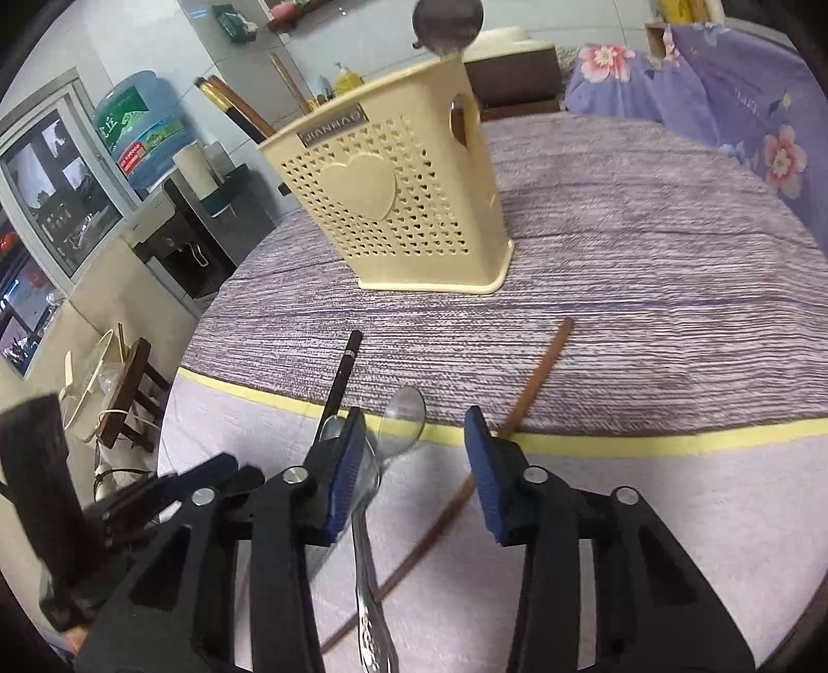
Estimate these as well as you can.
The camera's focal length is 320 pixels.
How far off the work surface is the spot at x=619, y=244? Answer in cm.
0.0

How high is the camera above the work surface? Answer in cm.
15.8

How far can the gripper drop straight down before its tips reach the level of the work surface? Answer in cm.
4.4

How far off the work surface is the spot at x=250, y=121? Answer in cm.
17.3

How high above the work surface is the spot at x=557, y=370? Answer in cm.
0.0

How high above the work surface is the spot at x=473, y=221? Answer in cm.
5.7

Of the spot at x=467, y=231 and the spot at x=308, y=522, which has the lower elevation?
spot at x=467, y=231

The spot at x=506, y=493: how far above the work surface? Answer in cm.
7.4

